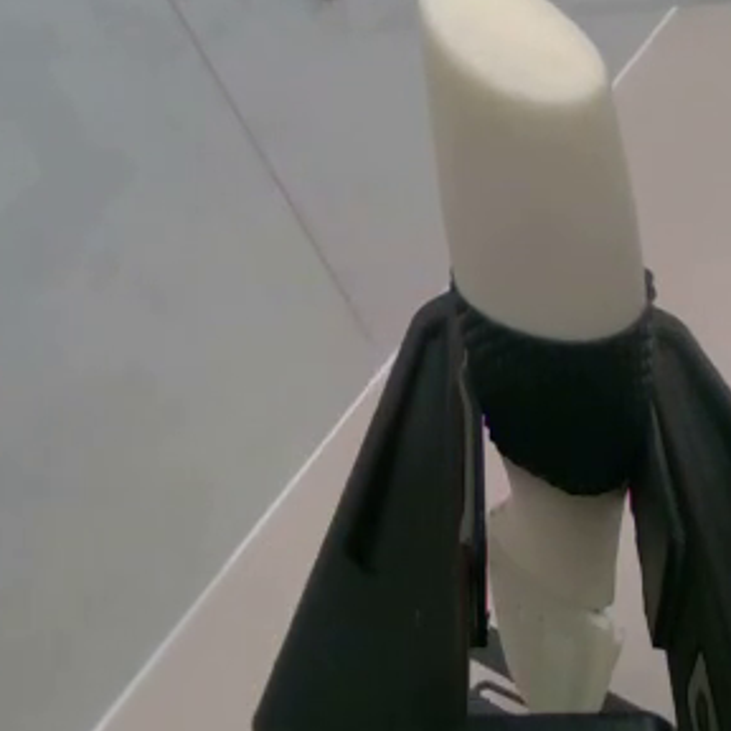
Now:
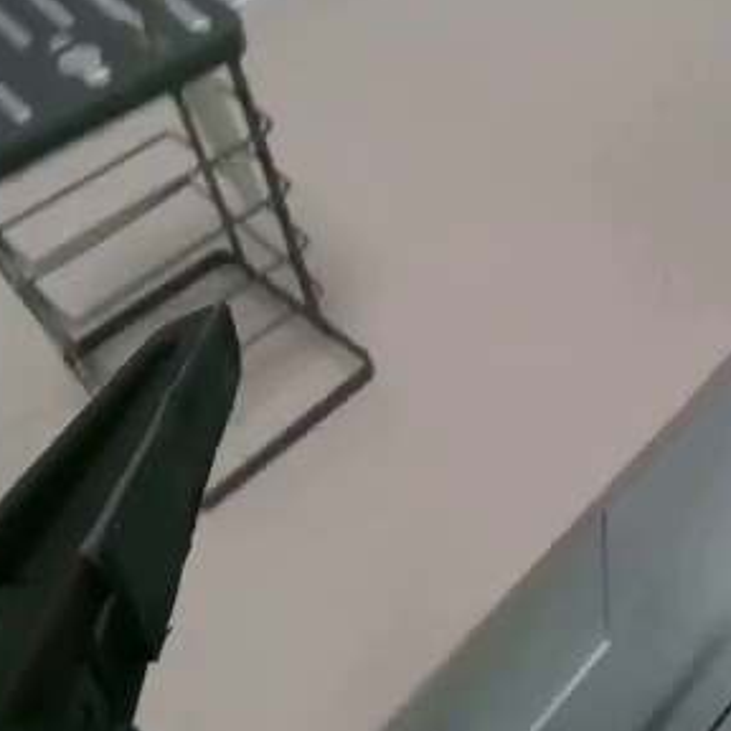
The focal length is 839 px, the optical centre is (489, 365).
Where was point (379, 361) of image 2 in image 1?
out of view
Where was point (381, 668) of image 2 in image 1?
out of view
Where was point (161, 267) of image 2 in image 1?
out of view
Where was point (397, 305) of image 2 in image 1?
out of view
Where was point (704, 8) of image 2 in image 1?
out of view
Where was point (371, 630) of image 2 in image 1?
out of view
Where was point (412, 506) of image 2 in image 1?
out of view
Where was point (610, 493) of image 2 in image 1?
out of view
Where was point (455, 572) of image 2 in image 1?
out of view
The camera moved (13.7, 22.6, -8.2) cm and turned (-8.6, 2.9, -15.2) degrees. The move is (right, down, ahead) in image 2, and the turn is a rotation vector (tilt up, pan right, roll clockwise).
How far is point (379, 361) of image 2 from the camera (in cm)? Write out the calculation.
Same point in image 1: out of view, so can't triangulate
Estimated depth ≈ 46.0 cm
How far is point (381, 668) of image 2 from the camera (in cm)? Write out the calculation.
Same point in image 1: out of view, so can't triangulate
Estimated depth ≈ 34.7 cm
